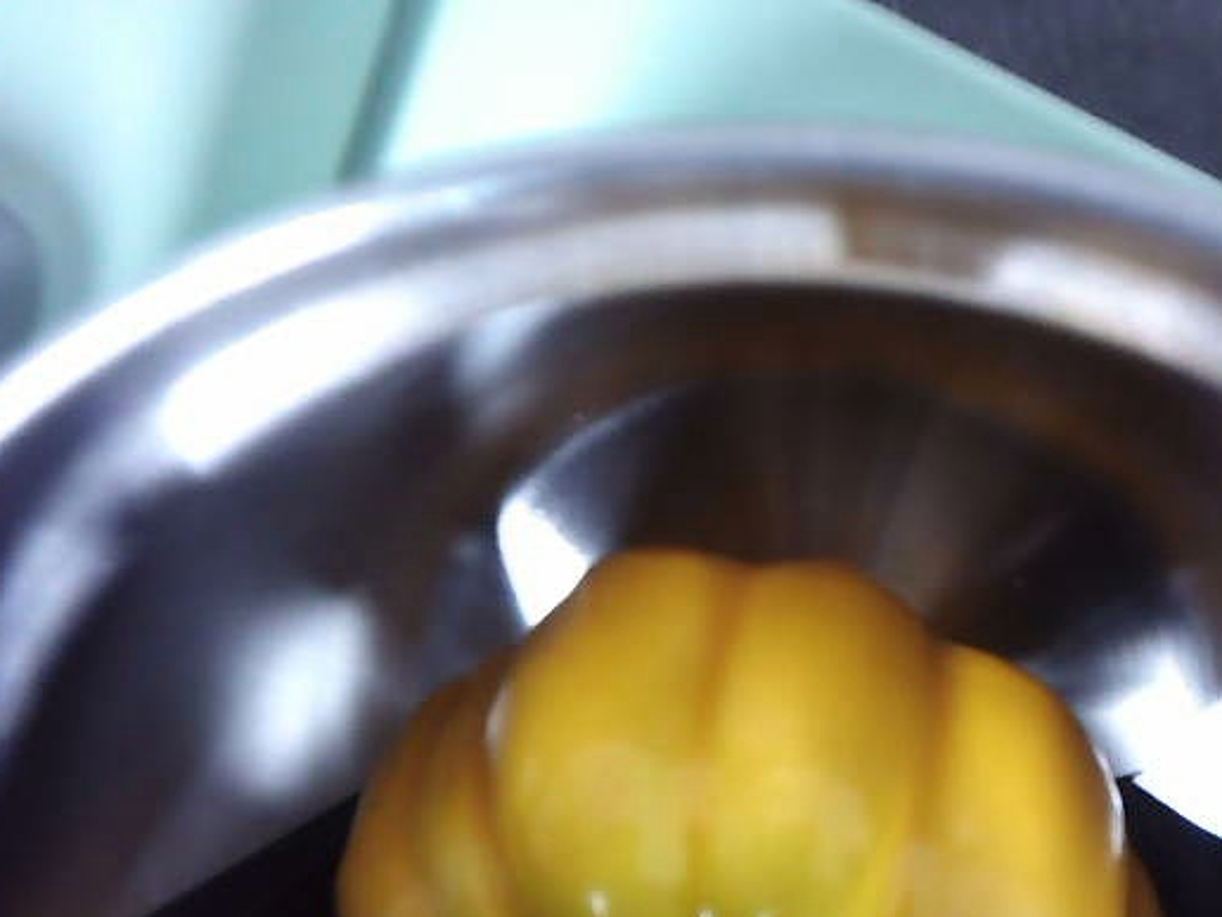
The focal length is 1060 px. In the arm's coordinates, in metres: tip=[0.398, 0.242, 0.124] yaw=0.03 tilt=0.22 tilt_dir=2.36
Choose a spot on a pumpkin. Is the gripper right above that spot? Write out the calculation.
Pumpkin: at (749, 877)
Spot straight below the gripper: (752, 822)
Error right in the image: about 0.006 m
Error up in the image: about 0.019 m (as if seen from straight overhead; perspective puts the point's pixel below the landing spot)
Image right, in the arm's axes = (cos(yaw), sin(yaw)) = (cos(0.03), sin(0.03)) = (1.000, 0.030)
Image up, in the arm's axes = (-sin(yaw), cos(yaw)) = (-0.030, 1.000)
Move = error right * image right + error up * image up = 0.006 * (1.000, 0.030) + 0.019 * (-0.030, 1.000) = (0.005, 0.019) m
New position = tip + move = (0.398, 0.242) + (0.005, 0.019) = (0.403, 0.261) m
Length of the move = sqrt(0.005^2 + 0.019^2) = 0.01965 m
Lined up (within 0.02 m)? 0.01965 < 0.02, so yes
